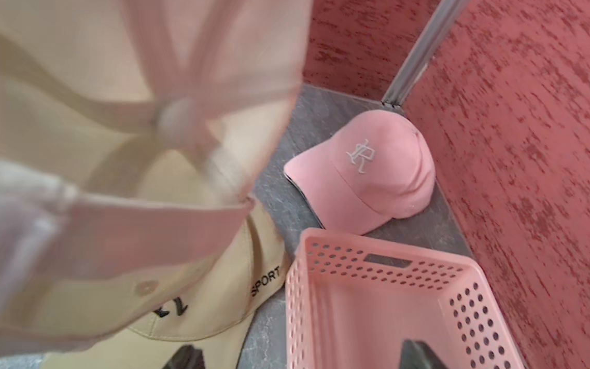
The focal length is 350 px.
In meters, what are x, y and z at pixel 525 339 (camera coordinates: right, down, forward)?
(0.345, 0.214, 0.531)

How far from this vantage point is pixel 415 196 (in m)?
0.566

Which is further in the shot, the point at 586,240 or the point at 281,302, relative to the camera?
the point at 586,240

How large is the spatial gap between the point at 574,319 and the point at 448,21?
0.570m

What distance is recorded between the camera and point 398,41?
791 mm

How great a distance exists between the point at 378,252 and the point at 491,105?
1.285 feet

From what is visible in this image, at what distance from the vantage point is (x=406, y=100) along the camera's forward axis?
86.9cm

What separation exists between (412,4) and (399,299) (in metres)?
0.576

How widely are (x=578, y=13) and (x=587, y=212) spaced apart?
0.271 m

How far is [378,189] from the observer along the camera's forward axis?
53.1 cm

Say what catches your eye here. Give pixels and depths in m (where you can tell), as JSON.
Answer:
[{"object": "pink cap", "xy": [366, 174], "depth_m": 0.526}, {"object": "tan cap", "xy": [140, 345], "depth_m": 0.321}, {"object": "pink perforated basket", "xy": [377, 262]}]

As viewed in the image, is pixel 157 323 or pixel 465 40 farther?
pixel 465 40

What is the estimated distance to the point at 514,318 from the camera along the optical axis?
552 millimetres

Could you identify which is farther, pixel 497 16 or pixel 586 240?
pixel 497 16

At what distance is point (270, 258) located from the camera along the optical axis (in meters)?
0.405

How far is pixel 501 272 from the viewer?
22.87 inches

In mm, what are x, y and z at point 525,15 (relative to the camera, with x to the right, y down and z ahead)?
(394, -270, 579)

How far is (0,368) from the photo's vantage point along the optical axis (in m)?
0.303
